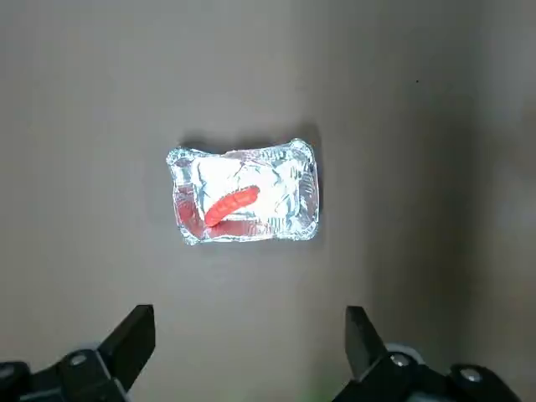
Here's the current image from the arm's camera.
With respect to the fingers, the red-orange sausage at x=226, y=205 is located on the left.
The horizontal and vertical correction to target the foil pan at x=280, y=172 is 0.7 inches to the right and 2.3 inches up.
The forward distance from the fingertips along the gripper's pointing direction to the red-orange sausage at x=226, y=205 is 14.9 inches.
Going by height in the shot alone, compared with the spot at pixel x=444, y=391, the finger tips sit higher.
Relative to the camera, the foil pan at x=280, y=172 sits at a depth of 20.5 inches.
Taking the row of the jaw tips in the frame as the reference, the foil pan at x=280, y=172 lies above it.
